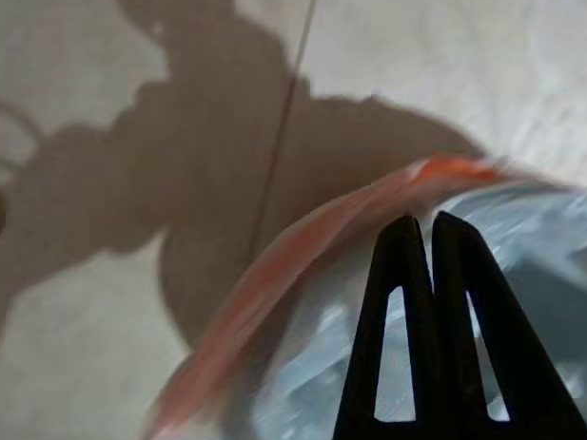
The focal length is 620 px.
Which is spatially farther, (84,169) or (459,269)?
(84,169)

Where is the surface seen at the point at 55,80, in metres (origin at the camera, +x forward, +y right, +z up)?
(0.510, -0.181, 0.106)

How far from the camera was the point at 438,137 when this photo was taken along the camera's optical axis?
19.38 inches

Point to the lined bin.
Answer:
(571, 368)

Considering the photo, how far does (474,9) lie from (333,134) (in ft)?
0.477

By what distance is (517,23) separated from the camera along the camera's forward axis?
47.6 cm

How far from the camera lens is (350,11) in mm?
482

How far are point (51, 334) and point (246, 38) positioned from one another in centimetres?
29.7

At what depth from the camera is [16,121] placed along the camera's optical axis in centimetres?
51.8

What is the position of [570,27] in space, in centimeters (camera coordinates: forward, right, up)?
(47.4, 21.7, 15.2)

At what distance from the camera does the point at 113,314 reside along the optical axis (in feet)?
1.776

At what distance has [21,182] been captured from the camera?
52.6cm

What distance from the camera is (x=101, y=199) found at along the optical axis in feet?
1.692

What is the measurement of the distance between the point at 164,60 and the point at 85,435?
332 millimetres

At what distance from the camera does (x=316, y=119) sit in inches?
19.50

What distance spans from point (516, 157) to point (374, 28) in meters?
0.152

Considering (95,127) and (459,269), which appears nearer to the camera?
(459,269)
